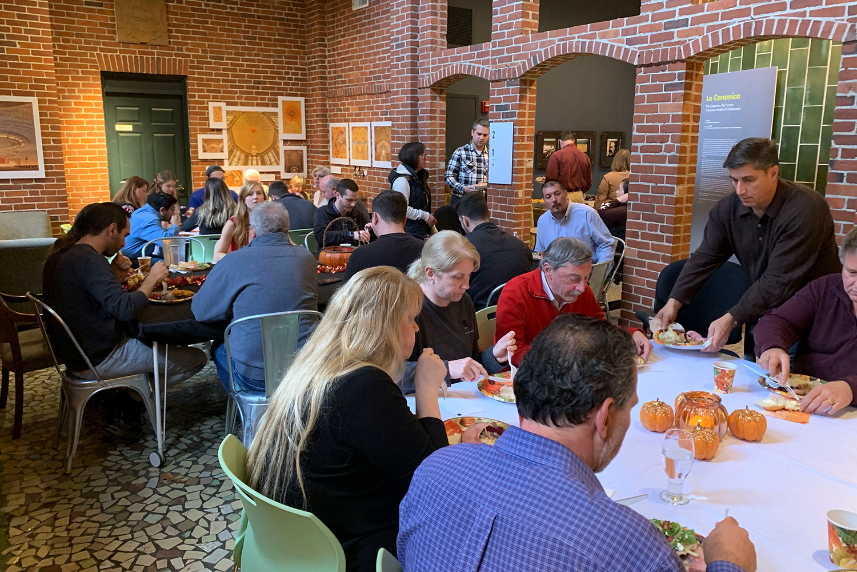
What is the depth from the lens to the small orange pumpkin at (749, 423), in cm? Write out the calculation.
Opposite edges: (727, 423), (766, 423)
Physical size parallel to the image plane ≈ 12.5 cm
Size in the image = 766 − 727 = 39 px
Focal length ≈ 620 px
Distance from the camera = focal length × physical size / size in the image = 620 × 12.5 / 39 = 198.7 cm
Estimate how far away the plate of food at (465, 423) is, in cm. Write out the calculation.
Opposite edges: (444, 426), (509, 425)
Physical size parallel to the image plane ≈ 20.7 cm
Size in the image = √((509 − 444)² + (426 − 425)²) = 65 px
Distance from the camera = focal length × physical size / size in the image = 620 × 20.7 / 65 = 197.4 cm
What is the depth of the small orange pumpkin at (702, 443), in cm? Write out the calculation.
Opposite edges: (697, 420), (710, 459)
Physical size parallel to the image plane ≈ 12.0 cm
Size in the image = √((710 − 697)² + (459 − 420)²) = 41 px
Distance from the camera = focal length × physical size / size in the image = 620 × 12.0 / 41 = 181.5 cm
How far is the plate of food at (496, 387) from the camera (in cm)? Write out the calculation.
Opposite edges: (477, 384), (514, 393)
Physical size parallel to the image plane ≈ 14.6 cm
Size in the image = √((514 − 477)² + (393 − 384)²) = 38 px
Distance from the camera = focal length × physical size / size in the image = 620 × 14.6 / 38 = 238.2 cm
